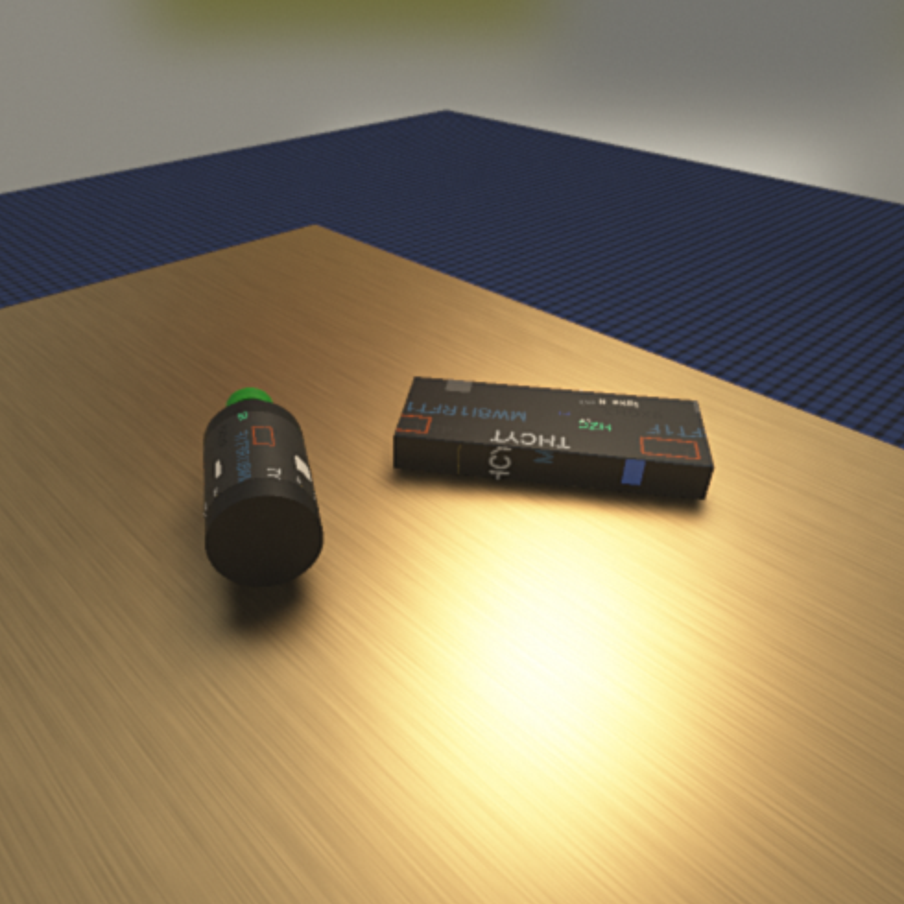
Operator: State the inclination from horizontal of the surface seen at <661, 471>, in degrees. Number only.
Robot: 88
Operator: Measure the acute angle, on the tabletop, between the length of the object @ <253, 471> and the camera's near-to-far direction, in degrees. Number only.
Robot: 17
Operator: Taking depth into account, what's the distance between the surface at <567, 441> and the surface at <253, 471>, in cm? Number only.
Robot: 19.2
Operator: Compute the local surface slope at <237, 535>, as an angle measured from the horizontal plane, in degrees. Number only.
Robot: 90
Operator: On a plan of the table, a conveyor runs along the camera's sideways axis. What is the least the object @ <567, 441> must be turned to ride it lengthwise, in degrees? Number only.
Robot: 7
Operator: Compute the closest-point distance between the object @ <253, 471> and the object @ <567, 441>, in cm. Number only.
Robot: 5.4
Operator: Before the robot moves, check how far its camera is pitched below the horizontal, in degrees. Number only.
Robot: 33
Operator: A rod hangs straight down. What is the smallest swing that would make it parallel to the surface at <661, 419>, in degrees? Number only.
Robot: 90
